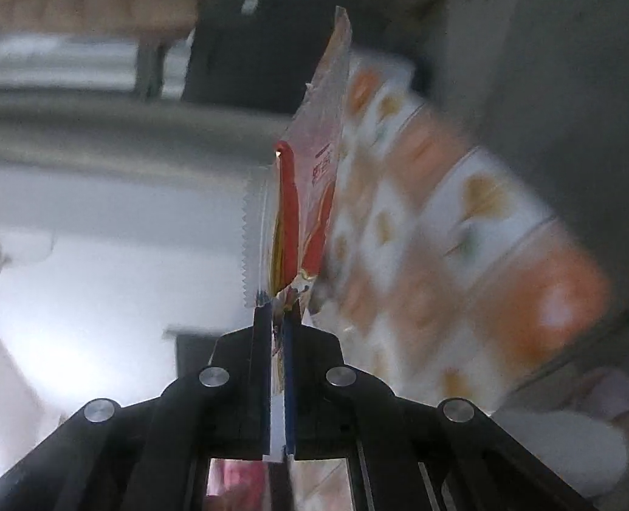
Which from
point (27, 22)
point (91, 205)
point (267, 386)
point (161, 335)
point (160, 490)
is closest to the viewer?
point (160, 490)

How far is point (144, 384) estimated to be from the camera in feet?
9.435

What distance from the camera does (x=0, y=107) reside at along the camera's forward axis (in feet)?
2.823

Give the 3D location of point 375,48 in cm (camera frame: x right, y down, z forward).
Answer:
(21.1, -65.1, 106.0)

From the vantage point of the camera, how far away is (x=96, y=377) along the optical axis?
2.753m

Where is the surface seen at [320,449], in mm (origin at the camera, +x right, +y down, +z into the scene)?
(2, 41, 72)

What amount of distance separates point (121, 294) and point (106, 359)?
84.7cm

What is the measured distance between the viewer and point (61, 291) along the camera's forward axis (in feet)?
6.886

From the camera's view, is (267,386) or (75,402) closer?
(267,386)

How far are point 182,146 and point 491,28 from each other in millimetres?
943

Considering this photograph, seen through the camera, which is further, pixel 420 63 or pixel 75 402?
pixel 75 402

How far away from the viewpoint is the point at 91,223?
3.868ft

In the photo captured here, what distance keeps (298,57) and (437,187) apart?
907mm

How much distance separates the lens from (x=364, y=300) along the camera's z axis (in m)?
0.352

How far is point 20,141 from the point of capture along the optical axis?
0.897 metres

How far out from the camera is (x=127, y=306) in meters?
2.254

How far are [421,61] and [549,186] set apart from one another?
0.683m

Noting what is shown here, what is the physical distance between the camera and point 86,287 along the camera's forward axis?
2.112 meters

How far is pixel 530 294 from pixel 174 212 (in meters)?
1.204

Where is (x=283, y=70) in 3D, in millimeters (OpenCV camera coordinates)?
(-82, -535, 992)

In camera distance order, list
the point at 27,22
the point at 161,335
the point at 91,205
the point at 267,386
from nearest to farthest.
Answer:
the point at 267,386 < the point at 27,22 < the point at 91,205 < the point at 161,335

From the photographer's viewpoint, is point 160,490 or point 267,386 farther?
point 267,386

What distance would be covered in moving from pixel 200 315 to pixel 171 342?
0.432 metres
